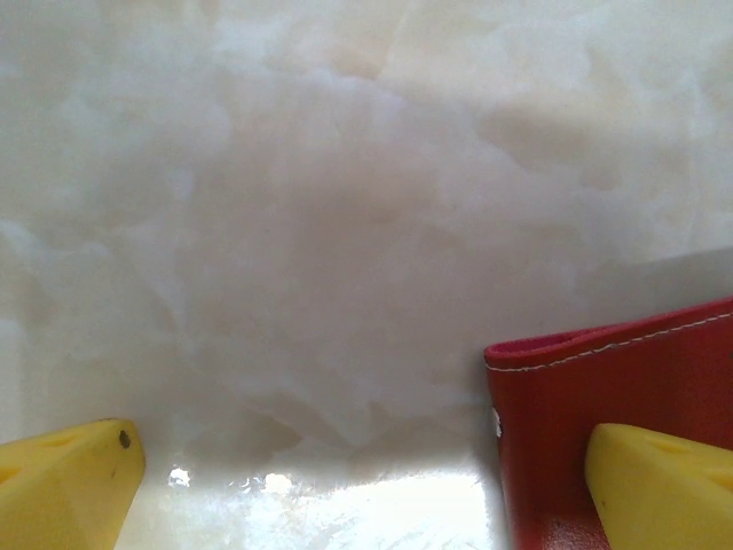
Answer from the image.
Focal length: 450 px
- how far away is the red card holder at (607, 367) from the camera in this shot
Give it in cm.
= 9.1
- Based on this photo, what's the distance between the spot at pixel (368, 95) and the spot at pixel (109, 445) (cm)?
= 8.5
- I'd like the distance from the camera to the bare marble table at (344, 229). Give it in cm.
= 9.5
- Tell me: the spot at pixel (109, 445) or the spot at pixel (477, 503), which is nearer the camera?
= spot at pixel (109, 445)
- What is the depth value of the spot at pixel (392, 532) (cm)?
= 10.3
